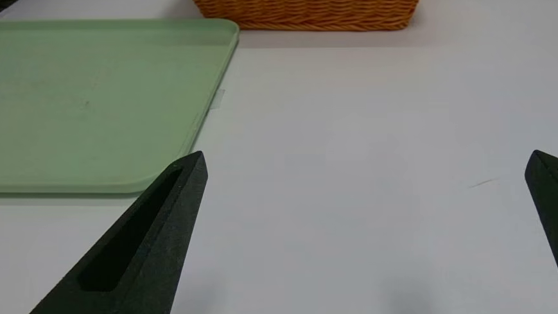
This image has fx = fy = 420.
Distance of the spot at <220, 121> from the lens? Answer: approx. 0.339 meters
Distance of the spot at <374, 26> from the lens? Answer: approx. 0.443 meters
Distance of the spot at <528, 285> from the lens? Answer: approx. 0.196 meters
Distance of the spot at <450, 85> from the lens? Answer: approx. 0.354 meters
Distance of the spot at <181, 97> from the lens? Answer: approx. 0.367 meters
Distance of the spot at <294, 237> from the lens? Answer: approx. 0.238 meters
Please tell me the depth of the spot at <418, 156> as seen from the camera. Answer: approx. 0.283 meters
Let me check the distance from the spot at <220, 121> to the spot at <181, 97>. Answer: approx. 0.051 meters
